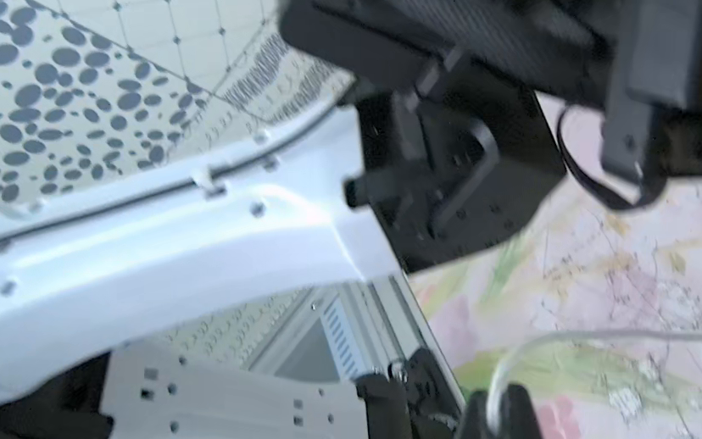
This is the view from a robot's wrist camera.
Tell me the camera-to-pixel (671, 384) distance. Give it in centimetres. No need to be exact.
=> Roughly 43 cm.
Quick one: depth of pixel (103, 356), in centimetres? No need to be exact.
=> 36 cm or so.
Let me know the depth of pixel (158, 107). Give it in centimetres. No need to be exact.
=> About 62 cm from the camera.
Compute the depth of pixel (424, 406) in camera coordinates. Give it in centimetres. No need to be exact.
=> It's 61 cm away.
